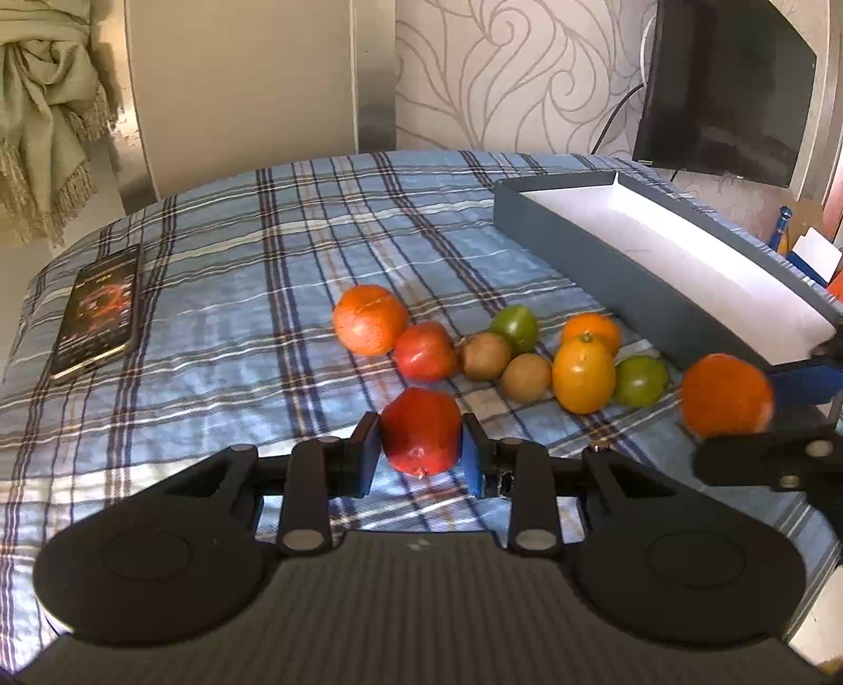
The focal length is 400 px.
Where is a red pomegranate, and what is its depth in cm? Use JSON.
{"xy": [420, 437], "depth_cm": 13.6}
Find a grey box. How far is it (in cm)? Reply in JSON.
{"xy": [622, 263], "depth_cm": 21.2}
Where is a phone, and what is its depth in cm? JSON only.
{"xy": [100, 311], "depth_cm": 22.3}
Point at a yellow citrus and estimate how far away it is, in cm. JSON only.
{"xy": [584, 377], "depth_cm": 16.5}
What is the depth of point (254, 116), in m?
0.409
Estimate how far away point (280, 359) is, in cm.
20.4
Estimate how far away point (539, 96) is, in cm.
55.4
